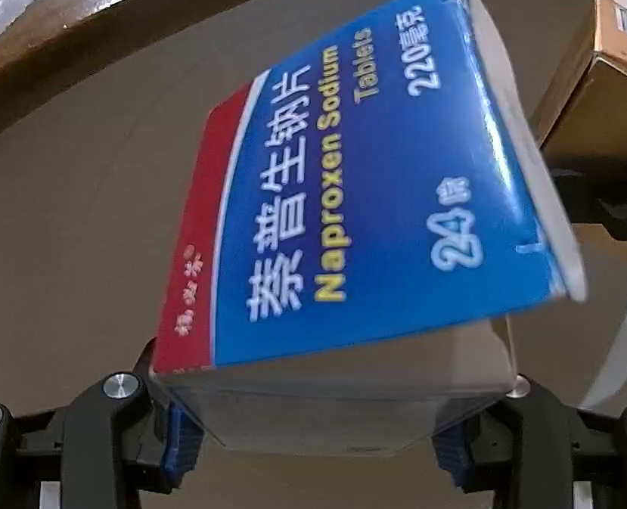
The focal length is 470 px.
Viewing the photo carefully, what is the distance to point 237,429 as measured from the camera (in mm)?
90

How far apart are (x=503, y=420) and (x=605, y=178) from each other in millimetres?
72

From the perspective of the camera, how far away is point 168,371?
7.0cm

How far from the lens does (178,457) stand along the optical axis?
2.97 inches

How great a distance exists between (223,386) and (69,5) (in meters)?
0.070

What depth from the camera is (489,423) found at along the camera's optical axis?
0.258ft

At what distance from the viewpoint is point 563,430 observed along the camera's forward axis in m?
0.070

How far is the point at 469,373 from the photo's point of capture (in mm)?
67

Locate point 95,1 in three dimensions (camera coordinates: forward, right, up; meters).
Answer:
(0.067, -0.039, 0.044)

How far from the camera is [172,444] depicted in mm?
76

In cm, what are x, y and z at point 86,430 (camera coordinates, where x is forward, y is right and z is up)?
(7.0, -3.9, -3.2)

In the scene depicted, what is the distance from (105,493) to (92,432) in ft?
0.050

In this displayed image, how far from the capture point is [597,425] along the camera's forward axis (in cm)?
7.3

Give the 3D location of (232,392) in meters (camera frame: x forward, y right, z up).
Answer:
(0.069, -0.012, -0.021)

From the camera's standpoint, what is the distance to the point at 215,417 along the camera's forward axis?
82mm
